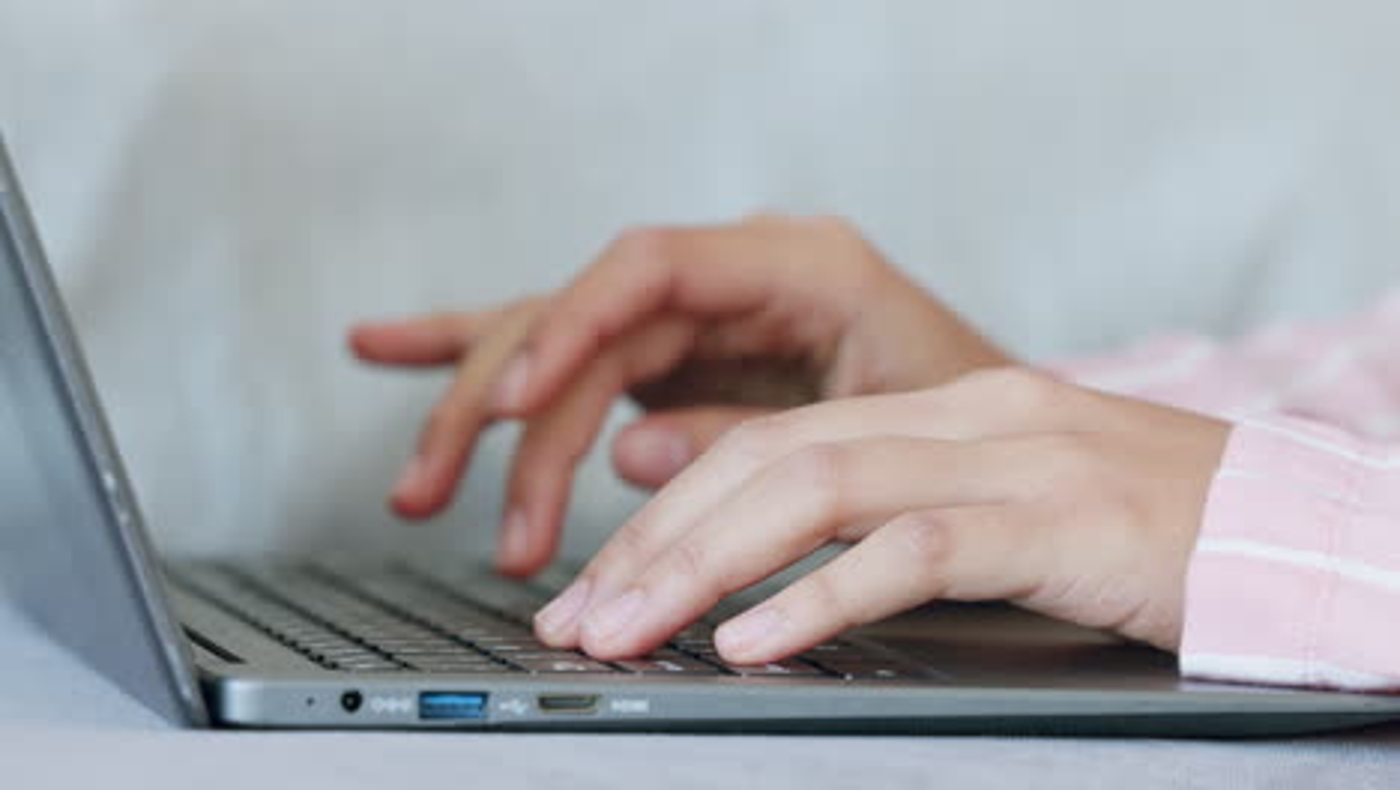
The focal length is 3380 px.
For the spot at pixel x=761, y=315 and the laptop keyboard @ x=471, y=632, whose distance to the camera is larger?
The spot at pixel x=761, y=315 sits farther back.

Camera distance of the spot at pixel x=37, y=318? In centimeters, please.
About 54.7 cm from the camera.

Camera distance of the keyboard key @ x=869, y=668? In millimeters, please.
603 mm.

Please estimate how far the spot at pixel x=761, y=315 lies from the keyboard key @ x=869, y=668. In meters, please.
The distance is about 0.252 m.

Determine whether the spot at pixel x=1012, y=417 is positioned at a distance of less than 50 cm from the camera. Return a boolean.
False

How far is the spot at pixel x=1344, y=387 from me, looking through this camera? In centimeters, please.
The spot at pixel x=1344, y=387 sits about 92.2 cm away.

